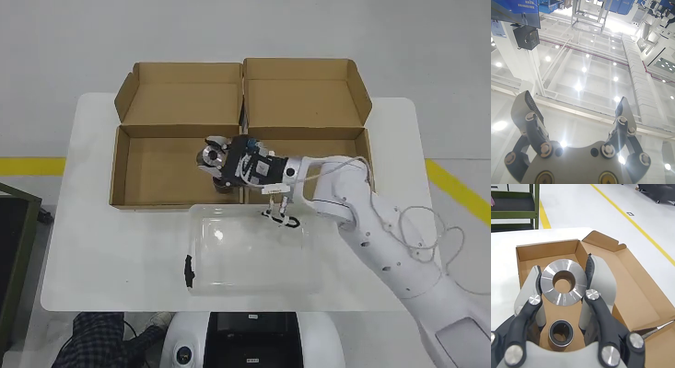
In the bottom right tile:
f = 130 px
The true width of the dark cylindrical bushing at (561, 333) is 49 mm.
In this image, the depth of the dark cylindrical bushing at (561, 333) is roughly 300 mm.
